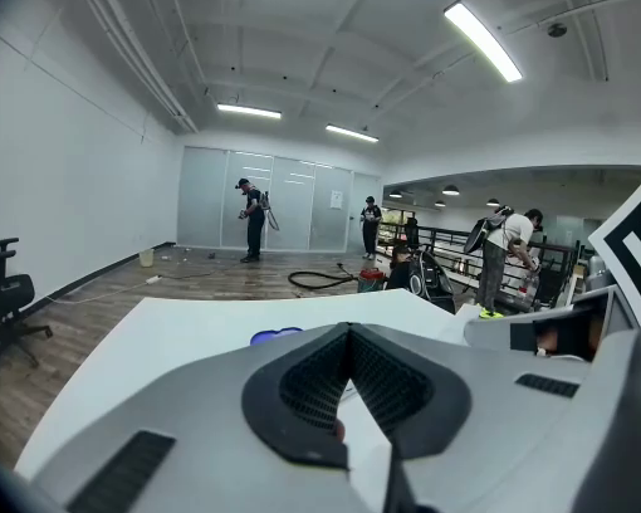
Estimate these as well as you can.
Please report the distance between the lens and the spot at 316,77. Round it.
2.7 metres.
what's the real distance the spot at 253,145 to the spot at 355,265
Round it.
3.6 metres.
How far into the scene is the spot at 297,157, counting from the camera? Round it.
4.3 metres.
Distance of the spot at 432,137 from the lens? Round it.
3.1 metres.
